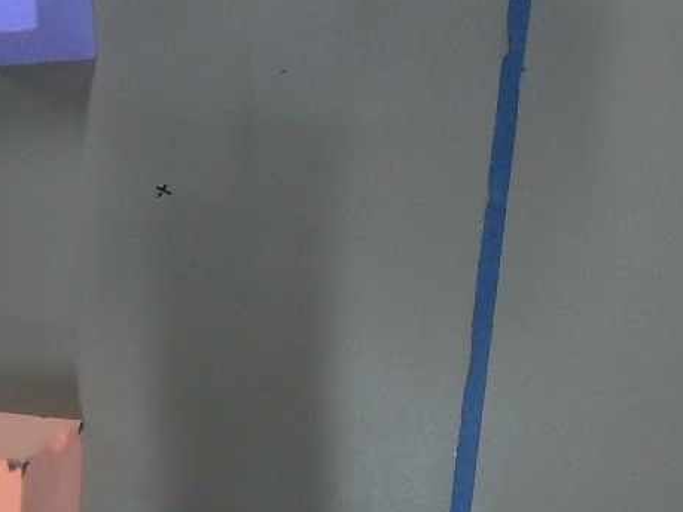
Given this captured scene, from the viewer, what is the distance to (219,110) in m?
0.34

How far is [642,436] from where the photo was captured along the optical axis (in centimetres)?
34.2

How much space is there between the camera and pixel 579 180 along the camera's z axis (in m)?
0.34

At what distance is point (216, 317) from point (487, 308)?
0.14 metres

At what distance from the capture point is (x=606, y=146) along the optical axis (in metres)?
0.33

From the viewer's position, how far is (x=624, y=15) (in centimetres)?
32.9

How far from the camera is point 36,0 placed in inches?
11.19

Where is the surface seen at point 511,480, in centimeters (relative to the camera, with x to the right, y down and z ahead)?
(8.4, 11.1, 34.7)

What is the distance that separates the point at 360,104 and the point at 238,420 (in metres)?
0.17

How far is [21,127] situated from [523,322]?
27.3cm

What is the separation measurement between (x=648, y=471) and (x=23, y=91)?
1.202 ft

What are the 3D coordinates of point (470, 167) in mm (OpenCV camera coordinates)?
(63, -43, 337)

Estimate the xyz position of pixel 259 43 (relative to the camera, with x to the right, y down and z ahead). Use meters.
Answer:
(-0.041, -0.105, 0.339)

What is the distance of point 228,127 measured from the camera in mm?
342

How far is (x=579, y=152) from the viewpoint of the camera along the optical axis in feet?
1.10

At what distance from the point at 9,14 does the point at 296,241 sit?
0.535 ft

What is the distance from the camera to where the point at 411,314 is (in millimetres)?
344

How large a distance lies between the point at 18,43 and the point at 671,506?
38.0 centimetres
